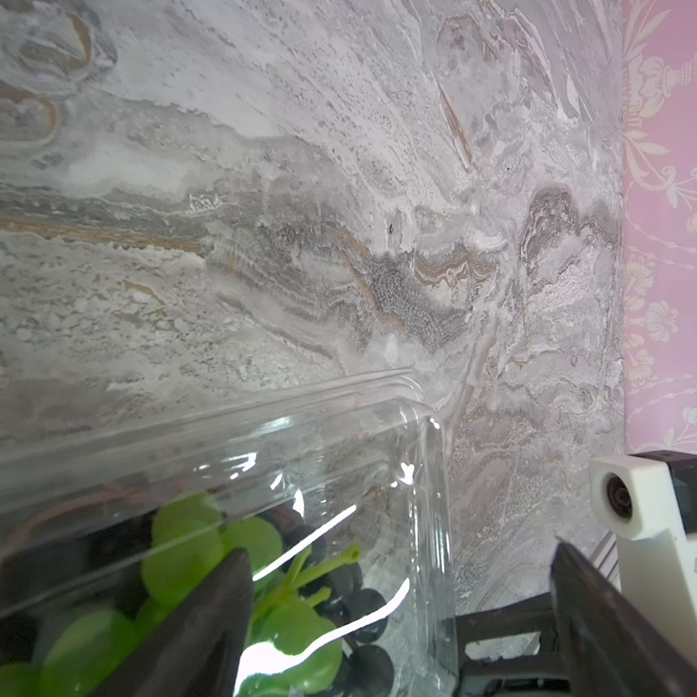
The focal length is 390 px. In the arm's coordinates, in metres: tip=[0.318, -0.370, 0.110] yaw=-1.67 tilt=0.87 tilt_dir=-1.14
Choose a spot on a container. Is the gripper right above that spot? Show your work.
Container: at (6, 550)
Going straight down, the gripper lands at: (238, 461)
Error right in the image ≈ -0.069 m
Error up in the image ≈ -0.008 m
Image right, in the arm's axes = (cos(yaw), sin(yaw)) = (cos(-1.67), sin(-1.67)) = (-0.099, -0.995)
Image up, in the arm's axes = (-sin(yaw), cos(yaw)) = (0.995, -0.099)
Move = error right * image right + error up * image up = -0.069 * (-0.099, -0.995) + (-0.008) * (0.995, -0.099) = (-0.001, 0.069) m
New position = tip + move = (0.318, -0.370) + (-0.001, 0.069) = (0.317, -0.301) m
Distance to move = sqrt((-0.001)^2 + 0.069^2) = 0.069 m
Lined up (within 0.02 m)? 0.069 >= 0.02, so no
